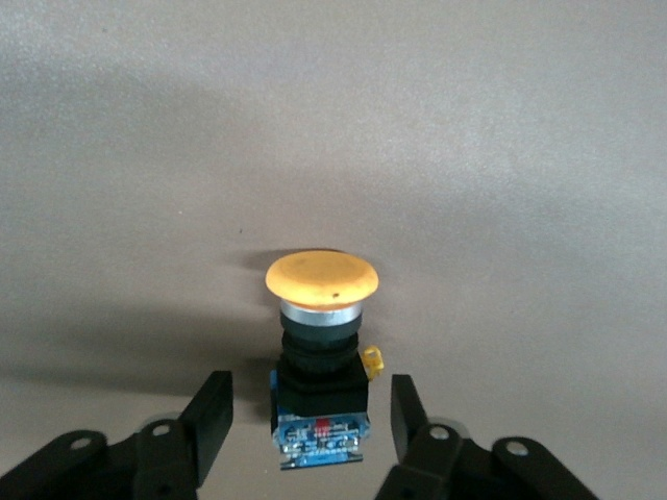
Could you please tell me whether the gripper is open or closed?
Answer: The gripper is open.
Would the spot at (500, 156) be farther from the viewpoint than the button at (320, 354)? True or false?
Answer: true
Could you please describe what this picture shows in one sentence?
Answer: A push-button with a yellow mushroom-shaped cap and a black and translucent blue base lies on a plain greyish surface, between two black gripper fingers.
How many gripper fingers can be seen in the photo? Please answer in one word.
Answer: Two
